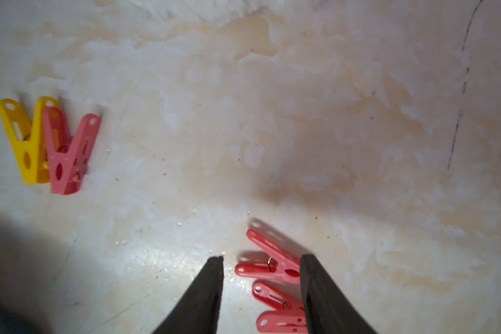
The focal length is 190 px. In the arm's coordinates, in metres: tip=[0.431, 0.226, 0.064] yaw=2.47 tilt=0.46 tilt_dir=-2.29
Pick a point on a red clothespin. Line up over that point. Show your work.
Red clothespin: pixel (48, 145)
Going straight down, the gripper lands at: (264, 241)
Error right in the image ≈ -0.145 m
Error up in the image ≈ 0.061 m
Image right, in the arm's axes = (cos(yaw), sin(yaw)) = (cos(2.47), sin(2.47)) = (-0.783, 0.622)
Image up, in the arm's axes = (-sin(yaw), cos(yaw)) = (-0.622, -0.783)
Move = error right × image right + error up × image up = -0.145 × (-0.783, 0.622) + 0.061 × (-0.622, -0.783) = (0.076, -0.138) m
Goal = tip + move = (0.431, 0.226) + (0.076, -0.138) = (0.507, 0.088) m
Distance to move = √(0.076² + (-0.138)²) = 0.158 m
Lined up already (within 0.02 m)? 0.158 ≥ 0.02, so no
